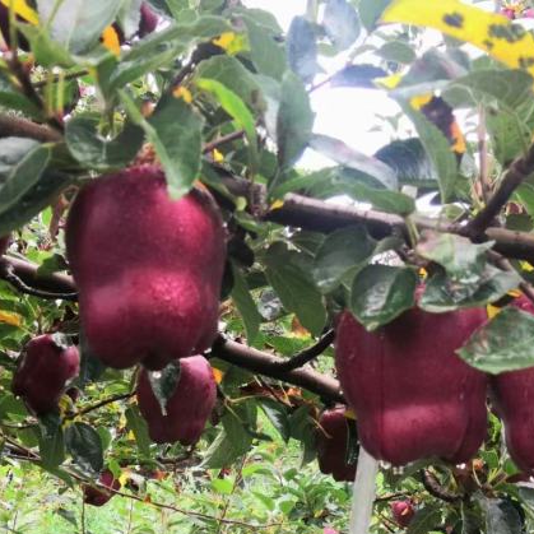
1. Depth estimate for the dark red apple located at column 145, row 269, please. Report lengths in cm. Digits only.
61.1
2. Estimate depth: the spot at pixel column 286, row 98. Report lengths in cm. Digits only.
62.6
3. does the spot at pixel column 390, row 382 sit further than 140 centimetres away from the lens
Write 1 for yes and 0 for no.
0
